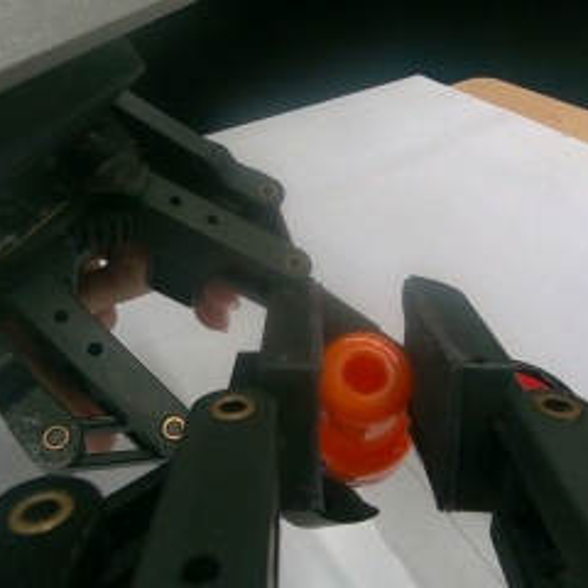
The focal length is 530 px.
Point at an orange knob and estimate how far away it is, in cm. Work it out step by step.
Position in the image: (368, 373)
Edge pixels: (367, 334), (367, 483)
Span in pixels = 483 - 334 = 149 px
True span ~ 2.7 cm
Distance = focal length * true span / span in pixels = 530 * 2.7 / 149 = 9.6 cm
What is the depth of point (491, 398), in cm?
7.4
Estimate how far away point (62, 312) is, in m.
0.113
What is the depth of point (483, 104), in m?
0.506
